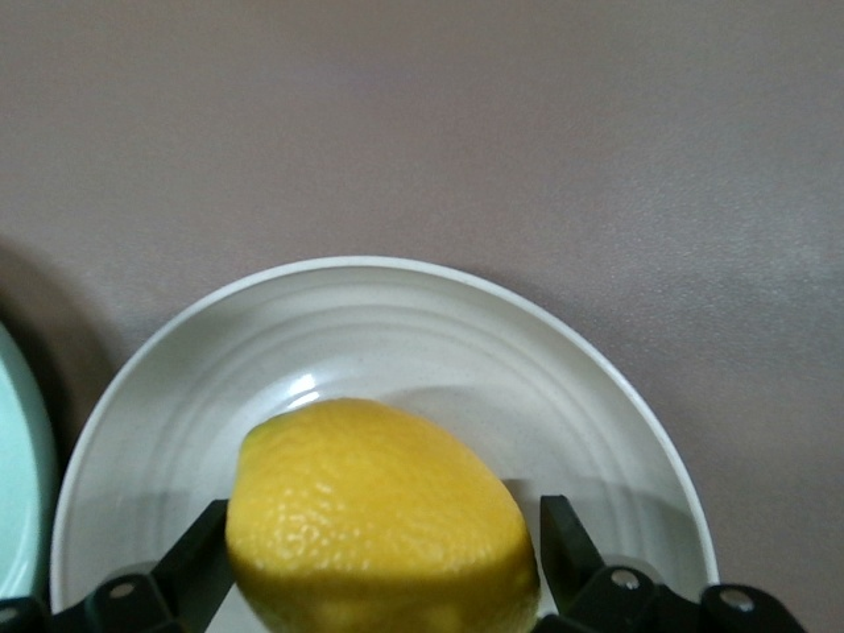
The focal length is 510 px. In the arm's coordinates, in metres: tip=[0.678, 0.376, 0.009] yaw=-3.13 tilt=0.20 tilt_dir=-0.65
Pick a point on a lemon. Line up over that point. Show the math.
Lemon: at (383, 521)
Spot straight below the gripper: (391, 504)
Gap right in the image ≈ 0.009 m
Gap up in the image ≈ 0.014 m (measured parallel to the ground, though from here the point appears below the landing spot)
Image right, in the arm's axes = (cos(yaw), sin(yaw)) = (cos(-3.13), sin(-3.13)) = (-1.000, -0.012)
Image up, in the arm's axes = (-sin(yaw), cos(yaw)) = (0.012, -1.000)
Move = gap right · image right + gap up · image up = 0.009 · (-1.000, -0.012) + 0.014 · (0.012, -1.000) = (-0.009, -0.014) m
New position = tip + move = (0.678, 0.376) + (-0.009, -0.014) = (0.669, 0.362) m
Distance to move = √((-0.009)² + (-0.014)²) = 0.017 m
Lined up already (within 0.02 m)? 0.017 < 0.02, so yes
